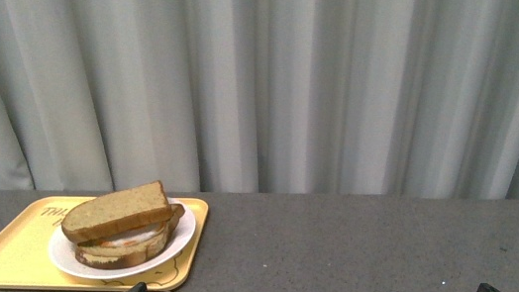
Operator: From the image, estimate how long the bread seen at (117, 212) really is. Answer in a sentence.
Robot: I'd say 14 cm.
Operator: If I'm looking through this camera, how far away is the bread seen at (117, 212)? Tell me briefly.
Robot: Close to 52 cm.
